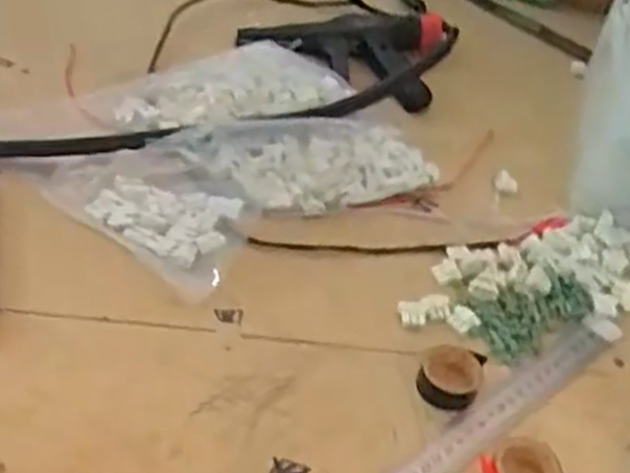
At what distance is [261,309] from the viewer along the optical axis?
532 millimetres

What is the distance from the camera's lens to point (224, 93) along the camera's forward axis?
0.665 m

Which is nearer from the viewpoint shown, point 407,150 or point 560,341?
point 560,341

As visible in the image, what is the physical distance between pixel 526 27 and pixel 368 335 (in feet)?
1.784

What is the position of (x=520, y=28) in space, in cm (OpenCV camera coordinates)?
(22.7, -22.9, 94.0)

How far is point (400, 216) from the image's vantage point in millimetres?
620

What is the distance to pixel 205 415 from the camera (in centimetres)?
46.9

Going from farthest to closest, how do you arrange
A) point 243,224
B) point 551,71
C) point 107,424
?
1. point 551,71
2. point 243,224
3. point 107,424

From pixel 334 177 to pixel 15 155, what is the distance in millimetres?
234

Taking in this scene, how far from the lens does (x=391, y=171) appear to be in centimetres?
64.4

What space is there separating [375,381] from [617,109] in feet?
0.863

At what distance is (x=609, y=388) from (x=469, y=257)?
12.6 centimetres

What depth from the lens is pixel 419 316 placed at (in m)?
0.545

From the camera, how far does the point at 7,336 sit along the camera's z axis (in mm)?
493

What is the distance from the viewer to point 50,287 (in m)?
0.516

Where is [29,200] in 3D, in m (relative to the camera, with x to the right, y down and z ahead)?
(-0.198, -0.025, 0.573)

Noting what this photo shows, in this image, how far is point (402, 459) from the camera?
0.466 metres

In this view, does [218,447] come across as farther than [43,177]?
No

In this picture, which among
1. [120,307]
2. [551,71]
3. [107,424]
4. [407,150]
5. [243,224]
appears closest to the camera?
[107,424]

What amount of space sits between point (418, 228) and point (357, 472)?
0.211m

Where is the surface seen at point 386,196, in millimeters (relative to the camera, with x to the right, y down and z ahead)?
(53, -30, 628)

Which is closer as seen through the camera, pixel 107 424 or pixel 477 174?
pixel 107 424
